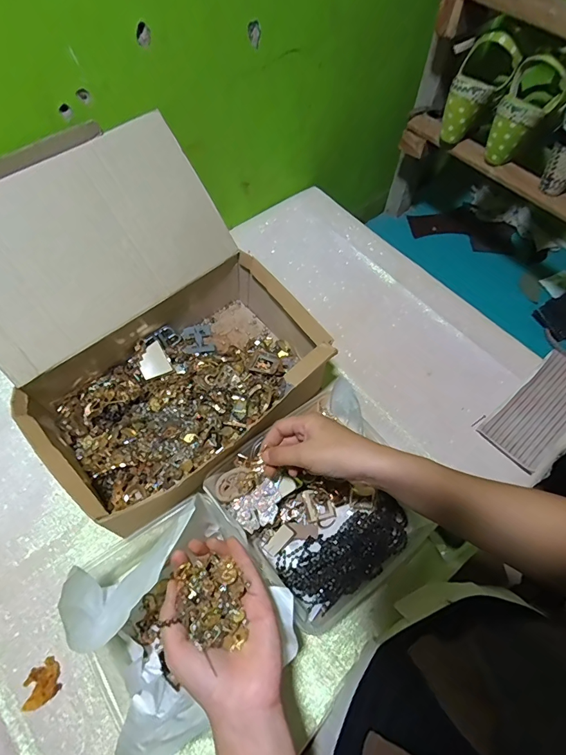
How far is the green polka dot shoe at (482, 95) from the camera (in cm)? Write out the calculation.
Edges: (507, 32), (443, 145)
Real size across the line of sight ≈ 20.4 cm
Apparent size = √((507 - 443)² + (145 - 32)²) = 130 px
Focal length ≈ 410 px
Depth = focal length × real size / apparent size = 410 × 20.4 / 130 = 64.3 cm
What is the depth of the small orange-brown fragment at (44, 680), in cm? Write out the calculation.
Edges: (53, 656), (23, 711)
Real size across the line of sight ≈ 6.3 cm
Apparent size = √((53 - 23)² + (711 - 656)²) = 63 px
Depth = focal length × real size / apparent size = 410 × 6.3 / 63 = 41.0 cm
